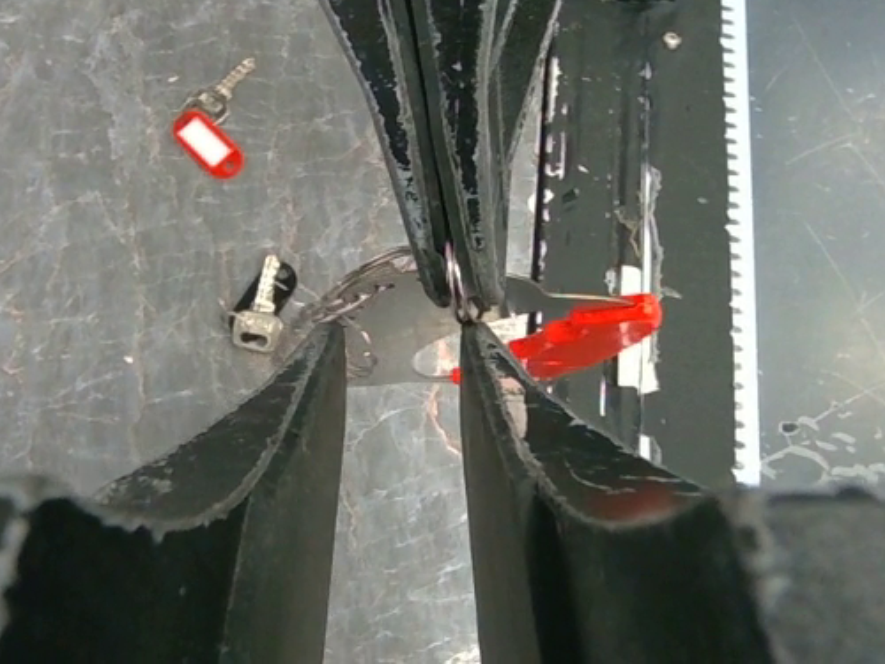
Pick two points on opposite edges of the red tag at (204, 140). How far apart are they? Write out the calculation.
Physical size ~ 4.8 cm
Edge pixels: (179, 115), (235, 172)
Apparent size = sqrt((235 - 179)**2 + (172 - 115)**2) = 80 px
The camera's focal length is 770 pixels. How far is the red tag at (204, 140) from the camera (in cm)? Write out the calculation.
Distance from the camera = focal length * physical size / apparent size = 770 * 4.8 / 80 = 46.2 cm
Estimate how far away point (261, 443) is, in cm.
8.8
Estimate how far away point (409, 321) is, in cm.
16.9
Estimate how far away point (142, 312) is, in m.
0.412
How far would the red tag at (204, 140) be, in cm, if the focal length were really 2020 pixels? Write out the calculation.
Distance from the camera = focal length * physical size / apparent size = 2020 * 4.8 / 80 = 121.2 cm
